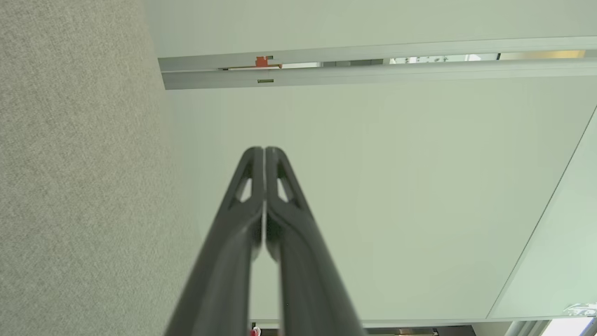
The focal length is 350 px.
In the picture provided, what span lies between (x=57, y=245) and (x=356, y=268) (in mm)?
990

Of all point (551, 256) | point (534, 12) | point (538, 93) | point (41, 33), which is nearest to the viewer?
point (41, 33)

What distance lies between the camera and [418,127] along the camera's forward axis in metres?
0.82

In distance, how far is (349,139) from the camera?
82.9 centimetres

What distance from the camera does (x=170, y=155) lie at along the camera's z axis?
0.42 metres

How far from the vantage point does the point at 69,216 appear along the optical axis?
0.696 ft

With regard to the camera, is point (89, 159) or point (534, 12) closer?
point (89, 159)

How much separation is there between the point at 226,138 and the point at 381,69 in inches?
14.90

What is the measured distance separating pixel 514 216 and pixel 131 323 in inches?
39.31

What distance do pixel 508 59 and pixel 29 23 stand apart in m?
0.80

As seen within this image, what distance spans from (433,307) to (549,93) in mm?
771

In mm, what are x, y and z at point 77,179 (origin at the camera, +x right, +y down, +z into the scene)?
(-152, 8, 219)

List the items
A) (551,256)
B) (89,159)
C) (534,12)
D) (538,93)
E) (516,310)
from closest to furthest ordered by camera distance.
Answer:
(89,159), (534,12), (538,93), (551,256), (516,310)

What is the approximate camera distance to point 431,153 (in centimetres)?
86.2

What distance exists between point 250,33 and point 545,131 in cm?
70.1

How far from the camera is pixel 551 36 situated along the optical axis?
705mm

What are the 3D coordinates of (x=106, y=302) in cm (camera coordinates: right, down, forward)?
(-15.1, 10.8, 26.0)

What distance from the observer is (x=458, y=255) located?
1077mm

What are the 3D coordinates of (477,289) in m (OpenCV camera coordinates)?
(0.555, 0.377, 1.177)

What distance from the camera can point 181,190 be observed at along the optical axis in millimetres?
471

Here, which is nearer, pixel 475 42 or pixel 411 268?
pixel 475 42

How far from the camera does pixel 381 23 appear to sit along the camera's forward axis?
2.212ft
